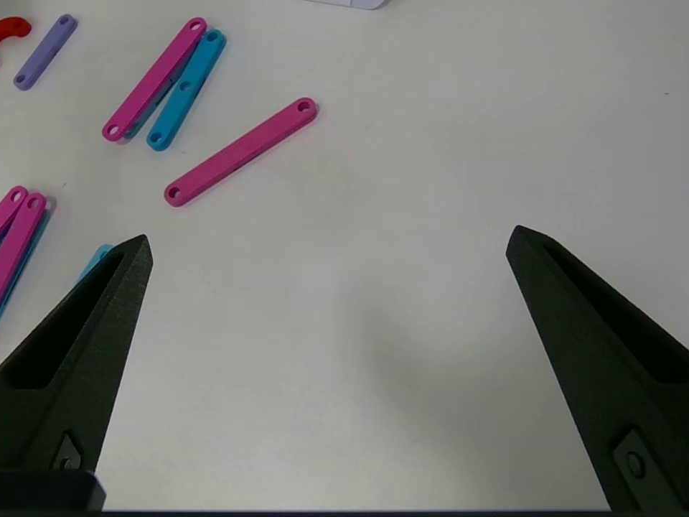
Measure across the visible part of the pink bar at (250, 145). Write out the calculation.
Real span ≈ 12.8 cm
Edge pixels: (167, 200), (315, 103)
Apparent span = sqrt((315 - 167)^2 + (200 - 103)^2) = 177 px
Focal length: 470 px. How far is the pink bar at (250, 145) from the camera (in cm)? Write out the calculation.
Distance from the camera = focal length * real span / apparent span = 470 * 12.8 / 177 = 34.0 cm
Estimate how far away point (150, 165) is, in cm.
36.2
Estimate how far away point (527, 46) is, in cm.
32.1
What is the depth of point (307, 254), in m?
0.302
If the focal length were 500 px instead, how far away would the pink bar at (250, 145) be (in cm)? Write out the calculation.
Distance from the camera = focal length * real span / apparent span = 500 * 12.8 / 177 = 36.2 cm
